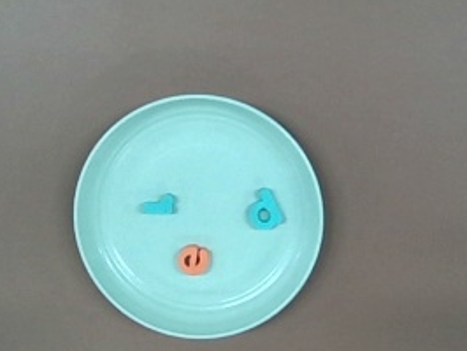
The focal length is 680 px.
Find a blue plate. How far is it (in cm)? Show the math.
Location: (199, 200)
Edges: (74, 216), (322, 216)
Size in the image = 322 - 74 = 248 px
True size ≈ 19.8 cm
Depth = focal length · true size / size in the image = 680 · 19.8 / 248 = 54.3 cm
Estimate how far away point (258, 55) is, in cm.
54.2
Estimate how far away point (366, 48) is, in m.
0.539
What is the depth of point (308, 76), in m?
0.544
